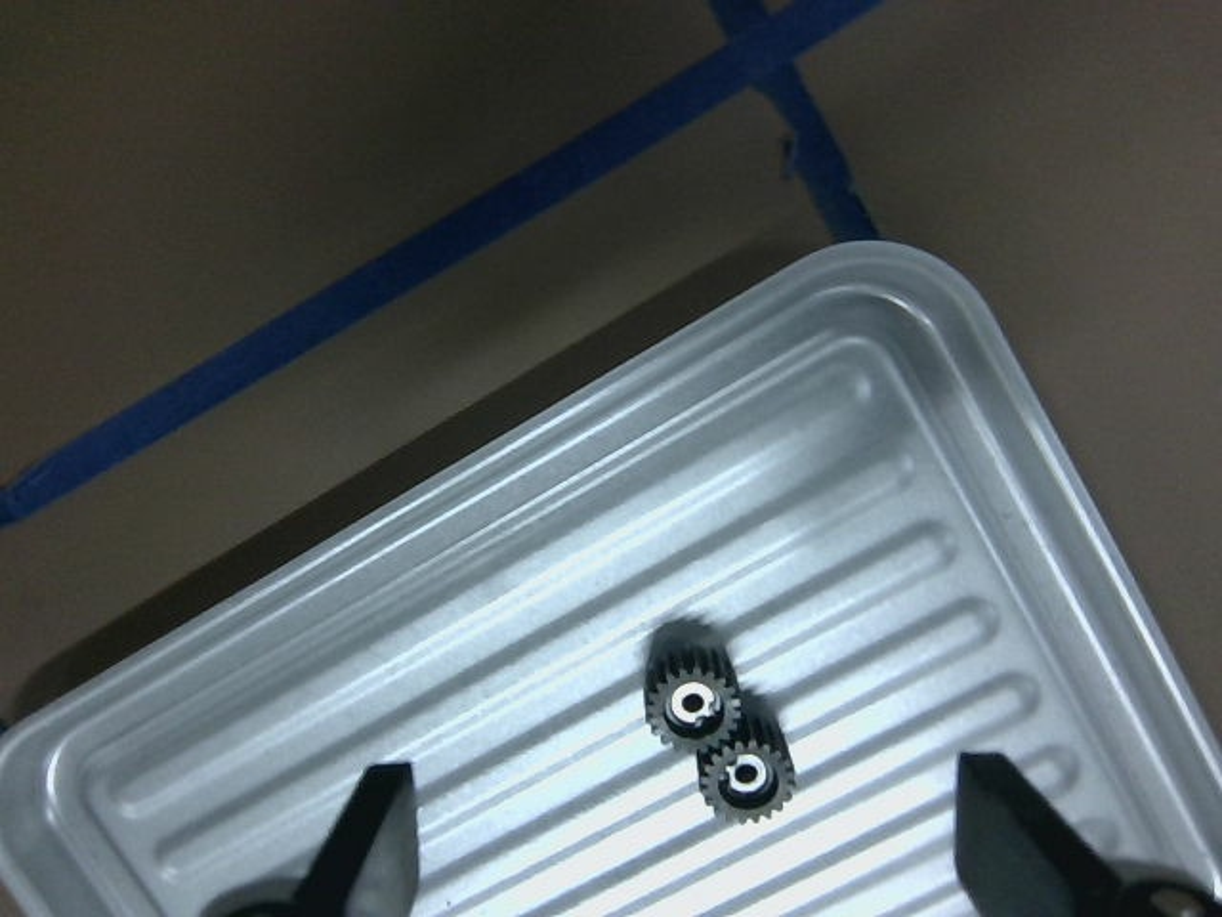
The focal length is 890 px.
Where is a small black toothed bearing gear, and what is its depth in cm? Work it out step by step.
Pixel: (694, 705)
Edge pixels: (693, 646), (693, 749)
Span in pixels = 749 - 646 = 103 px
True span ≈ 2.2 cm
Distance from the camera = focal length * true span / span in pixels = 890 * 2.2 / 103 = 19.0 cm
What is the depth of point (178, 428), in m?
0.206
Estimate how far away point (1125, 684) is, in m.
0.200
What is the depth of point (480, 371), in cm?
20.1
